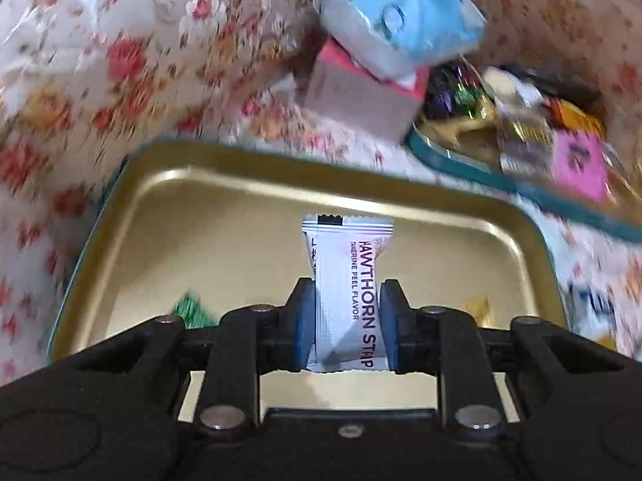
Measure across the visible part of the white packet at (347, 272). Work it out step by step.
Actual size ≈ 5.0 cm
Edges: (347, 216), (347, 369)
Size in the image = 369 − 216 = 153 px
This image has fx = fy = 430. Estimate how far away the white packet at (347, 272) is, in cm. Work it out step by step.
Depth = focal length × actual size / size in the image = 430 × 5.0 / 153 = 14.1 cm
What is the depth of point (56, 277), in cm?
20.3
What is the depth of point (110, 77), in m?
0.195
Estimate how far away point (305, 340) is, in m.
0.104
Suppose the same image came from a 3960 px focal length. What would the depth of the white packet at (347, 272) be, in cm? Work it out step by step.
Depth = focal length × actual size / size in the image = 3960 × 5.0 / 153 = 129.4 cm
